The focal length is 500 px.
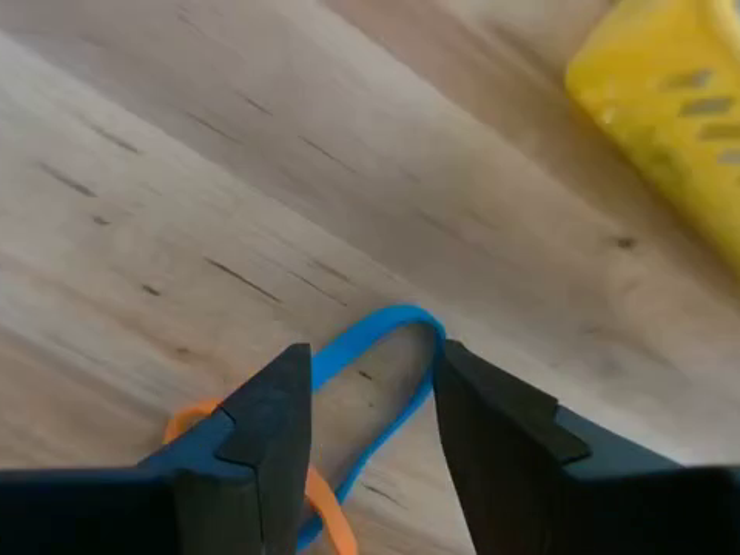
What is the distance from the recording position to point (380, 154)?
0.124 metres

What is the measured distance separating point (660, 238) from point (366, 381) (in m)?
0.094

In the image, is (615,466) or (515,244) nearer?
(615,466)

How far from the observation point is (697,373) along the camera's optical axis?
0.159 meters

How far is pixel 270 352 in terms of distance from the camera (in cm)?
12.4

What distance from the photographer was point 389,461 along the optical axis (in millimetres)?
137

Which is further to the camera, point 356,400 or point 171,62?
point 356,400

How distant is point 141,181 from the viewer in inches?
4.36

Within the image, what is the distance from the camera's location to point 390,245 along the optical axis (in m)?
0.128

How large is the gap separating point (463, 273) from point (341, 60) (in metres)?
0.062

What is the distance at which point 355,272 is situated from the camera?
12.7 cm

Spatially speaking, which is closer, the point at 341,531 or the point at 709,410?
the point at 341,531

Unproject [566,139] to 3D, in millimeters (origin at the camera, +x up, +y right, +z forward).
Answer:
(37, 52, 136)

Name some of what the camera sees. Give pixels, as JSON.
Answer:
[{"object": "blue band", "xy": [378, 370]}]

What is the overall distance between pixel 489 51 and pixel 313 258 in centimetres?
6.8

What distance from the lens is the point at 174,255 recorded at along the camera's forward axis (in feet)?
0.377

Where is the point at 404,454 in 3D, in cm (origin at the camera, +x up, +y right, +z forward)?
(-4.8, 0.9, 13.8)

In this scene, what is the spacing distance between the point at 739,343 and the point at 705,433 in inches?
1.19
